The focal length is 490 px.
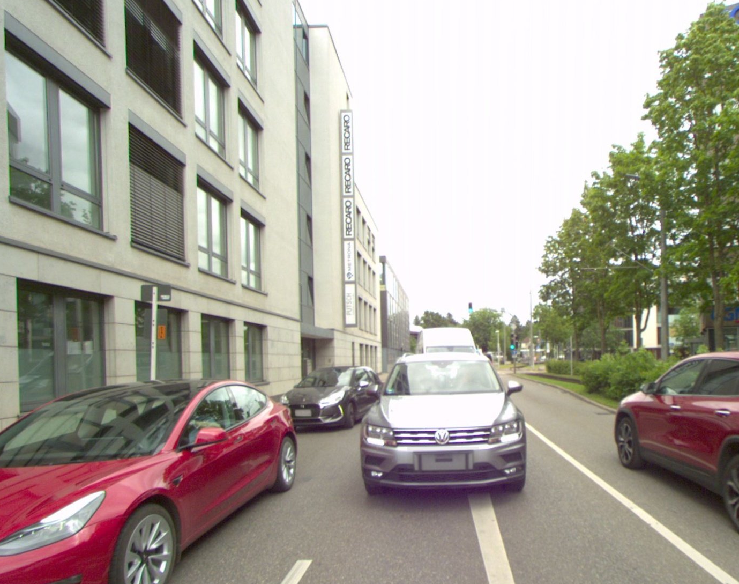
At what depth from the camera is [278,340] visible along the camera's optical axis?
18.7m

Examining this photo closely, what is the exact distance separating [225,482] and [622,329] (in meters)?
71.8

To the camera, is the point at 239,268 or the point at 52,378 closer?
the point at 52,378

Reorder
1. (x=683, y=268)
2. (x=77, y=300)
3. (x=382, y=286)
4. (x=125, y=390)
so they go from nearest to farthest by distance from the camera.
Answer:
(x=77, y=300) < (x=125, y=390) < (x=683, y=268) < (x=382, y=286)

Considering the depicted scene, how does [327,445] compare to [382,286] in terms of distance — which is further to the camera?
[382,286]

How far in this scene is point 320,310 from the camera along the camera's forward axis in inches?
1132

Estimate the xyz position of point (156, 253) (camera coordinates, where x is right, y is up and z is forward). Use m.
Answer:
(-4.54, 0.74, 11.83)

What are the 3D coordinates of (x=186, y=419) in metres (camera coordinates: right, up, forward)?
(-1.54, -1.11, 4.37)

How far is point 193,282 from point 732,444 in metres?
12.0

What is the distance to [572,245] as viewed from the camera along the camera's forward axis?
118 ft

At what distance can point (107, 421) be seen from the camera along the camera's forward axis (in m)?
4.45

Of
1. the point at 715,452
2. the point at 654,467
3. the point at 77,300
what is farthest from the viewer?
the point at 77,300

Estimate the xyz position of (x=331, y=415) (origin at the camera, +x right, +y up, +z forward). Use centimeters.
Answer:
(-77, -275, 1080)

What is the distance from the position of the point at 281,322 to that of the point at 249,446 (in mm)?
14227

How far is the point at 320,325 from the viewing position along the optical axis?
94.0 ft

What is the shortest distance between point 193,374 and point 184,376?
0.25 metres

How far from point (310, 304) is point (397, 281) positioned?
40.2 m

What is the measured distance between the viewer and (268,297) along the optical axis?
1798 cm

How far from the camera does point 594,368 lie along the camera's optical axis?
657 inches

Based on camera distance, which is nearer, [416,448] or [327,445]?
[416,448]

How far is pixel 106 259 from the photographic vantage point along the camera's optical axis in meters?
9.97

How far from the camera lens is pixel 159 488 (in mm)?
3583

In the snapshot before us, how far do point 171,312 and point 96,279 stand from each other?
242cm
